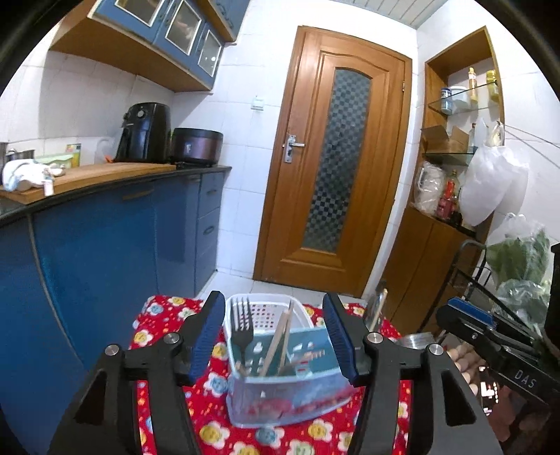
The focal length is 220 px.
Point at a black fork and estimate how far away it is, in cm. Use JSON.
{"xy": [240, 315], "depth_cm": 21.1}
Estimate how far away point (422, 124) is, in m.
1.013
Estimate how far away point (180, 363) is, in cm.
6.9
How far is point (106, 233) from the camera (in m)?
0.447
